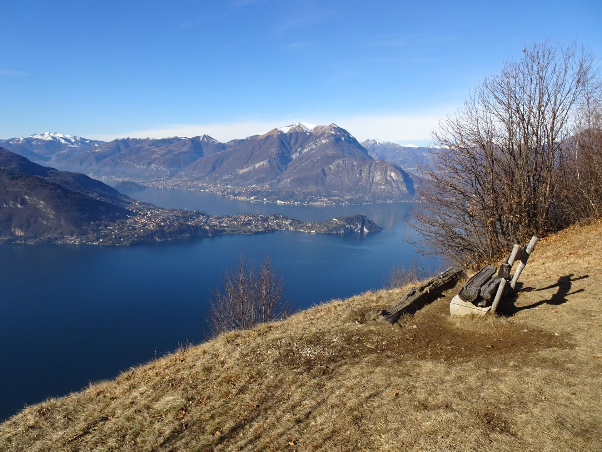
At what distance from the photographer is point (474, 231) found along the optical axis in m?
15.0

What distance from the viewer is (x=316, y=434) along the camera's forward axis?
501 cm

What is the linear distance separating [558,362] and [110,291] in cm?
6018

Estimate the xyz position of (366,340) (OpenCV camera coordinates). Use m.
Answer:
(1.56, 2.72, 8.10)

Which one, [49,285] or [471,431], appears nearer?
[471,431]

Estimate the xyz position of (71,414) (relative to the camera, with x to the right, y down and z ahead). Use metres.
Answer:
(-4.64, 3.82, 6.88)

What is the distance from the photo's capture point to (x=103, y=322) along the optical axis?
42281 millimetres

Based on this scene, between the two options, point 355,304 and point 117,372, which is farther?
point 117,372

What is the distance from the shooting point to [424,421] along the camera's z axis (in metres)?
4.87

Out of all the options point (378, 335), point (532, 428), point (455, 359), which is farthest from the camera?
point (378, 335)

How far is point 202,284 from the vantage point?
5675 cm

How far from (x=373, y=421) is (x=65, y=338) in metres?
43.7

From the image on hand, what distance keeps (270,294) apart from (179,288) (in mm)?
35302

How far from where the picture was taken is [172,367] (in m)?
8.27

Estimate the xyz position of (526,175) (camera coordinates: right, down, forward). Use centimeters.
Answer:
(944, -211, 1421)

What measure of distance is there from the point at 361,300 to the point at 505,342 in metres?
4.62

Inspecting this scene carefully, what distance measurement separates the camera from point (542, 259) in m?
12.1

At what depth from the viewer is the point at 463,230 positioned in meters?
16.0

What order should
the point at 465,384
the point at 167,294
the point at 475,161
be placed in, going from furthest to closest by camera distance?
1. the point at 167,294
2. the point at 475,161
3. the point at 465,384

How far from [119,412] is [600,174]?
19210 mm

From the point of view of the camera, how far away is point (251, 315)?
25453mm

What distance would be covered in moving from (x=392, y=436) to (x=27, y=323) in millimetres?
51989

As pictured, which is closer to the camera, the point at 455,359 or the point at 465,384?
the point at 465,384
